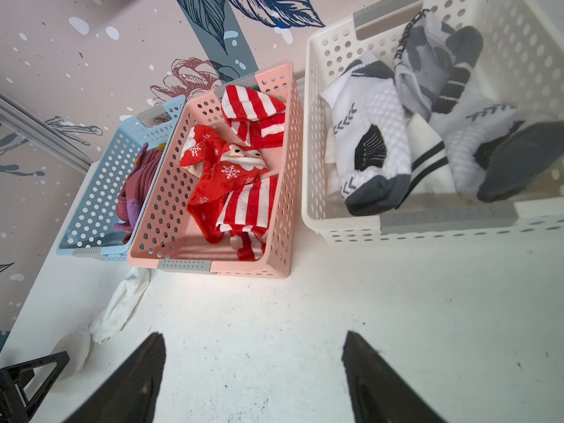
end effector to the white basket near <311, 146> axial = 0.21 meters.
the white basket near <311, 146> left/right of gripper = Right.
